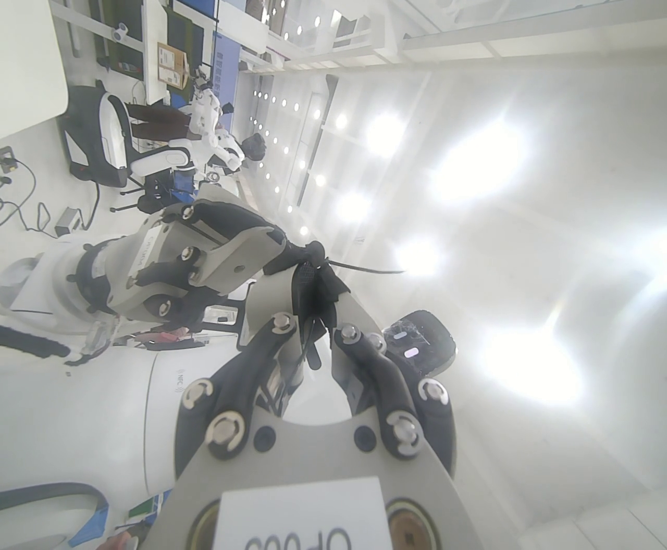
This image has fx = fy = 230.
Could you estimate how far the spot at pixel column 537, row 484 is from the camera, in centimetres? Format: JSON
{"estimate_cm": 202.0}

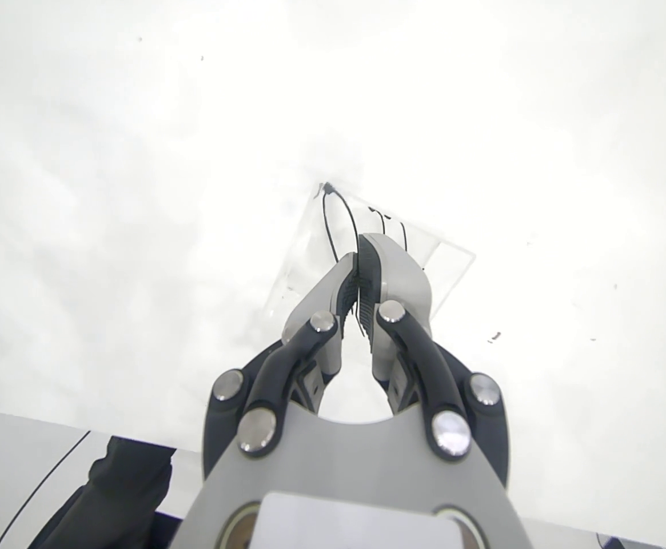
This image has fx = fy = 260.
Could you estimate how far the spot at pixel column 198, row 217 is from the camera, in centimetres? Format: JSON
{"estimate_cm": 17.7}

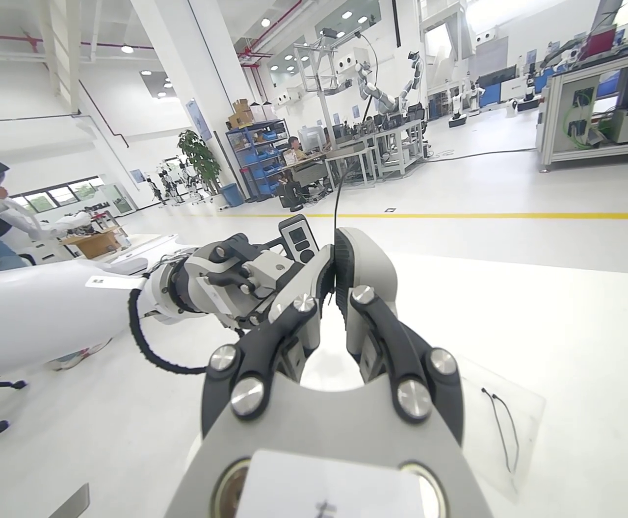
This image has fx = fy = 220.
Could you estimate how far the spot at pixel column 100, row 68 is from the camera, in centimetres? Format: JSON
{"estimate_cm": 511.5}

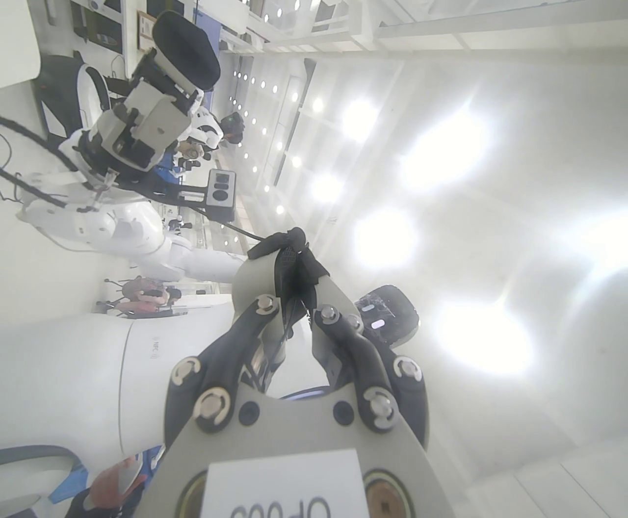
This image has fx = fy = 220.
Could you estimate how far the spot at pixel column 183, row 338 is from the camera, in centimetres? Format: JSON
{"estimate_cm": 37.6}

